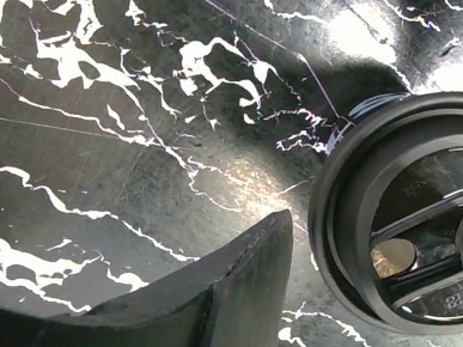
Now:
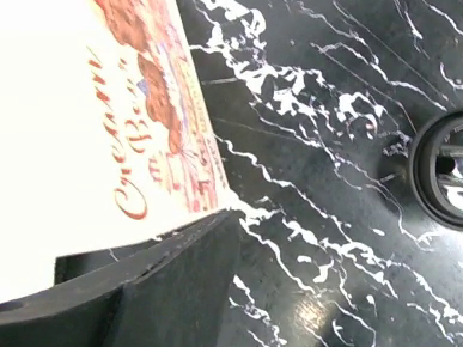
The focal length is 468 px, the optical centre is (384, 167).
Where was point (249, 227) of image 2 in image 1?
[44, 291]
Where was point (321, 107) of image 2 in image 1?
[144, 68]
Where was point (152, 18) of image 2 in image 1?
out of view
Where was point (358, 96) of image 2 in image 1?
[217, 44]
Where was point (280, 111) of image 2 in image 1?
[58, 81]
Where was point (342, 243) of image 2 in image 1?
hidden
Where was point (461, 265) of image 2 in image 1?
hidden
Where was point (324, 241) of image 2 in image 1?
hidden
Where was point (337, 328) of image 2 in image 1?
out of view
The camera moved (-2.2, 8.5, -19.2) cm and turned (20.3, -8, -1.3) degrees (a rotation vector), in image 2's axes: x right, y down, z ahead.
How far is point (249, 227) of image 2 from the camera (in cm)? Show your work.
Match in image 1: (44, 291)
Lens distortion: too large to triangulate
Depth ≈ 40.7 cm
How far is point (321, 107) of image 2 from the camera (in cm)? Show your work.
Match in image 1: (144, 68)
Lens distortion: small
Corrected for the turn = (144, 68) rotated by (-20.3, 8, 1.3) degrees = (225, 232)
Parallax in y = 232 - 107 = 125 px
Pixels from centre = 232 - 167 = 65 px
Depth = (focal length × move down - pixels from centre × move ahead) / parallax = (468 × 8.5 - 65 × (-19.2)) / 125 = (3978 - (-1248)) / 125 = 5226 / 125 = 41.8 cm
